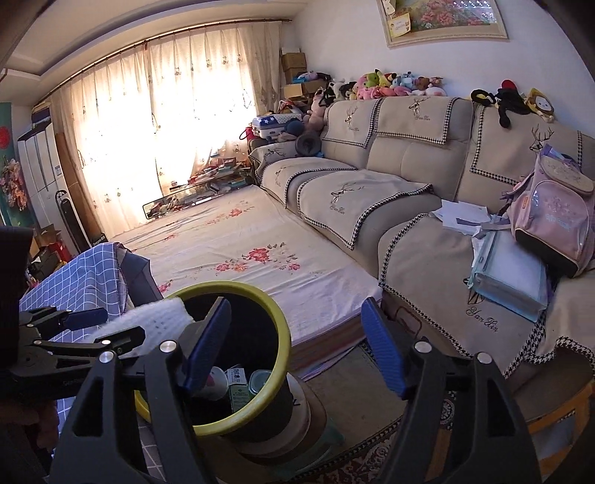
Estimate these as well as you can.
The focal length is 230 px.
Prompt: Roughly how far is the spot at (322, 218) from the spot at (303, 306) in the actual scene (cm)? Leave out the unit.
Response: 46.6

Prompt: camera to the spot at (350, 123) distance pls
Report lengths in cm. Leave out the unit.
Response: 158.2

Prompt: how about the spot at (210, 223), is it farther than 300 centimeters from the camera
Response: No.

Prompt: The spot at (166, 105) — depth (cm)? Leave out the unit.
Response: 192.0

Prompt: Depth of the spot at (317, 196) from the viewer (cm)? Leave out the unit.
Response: 119.1

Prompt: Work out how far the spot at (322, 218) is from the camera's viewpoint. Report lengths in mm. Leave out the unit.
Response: 1136

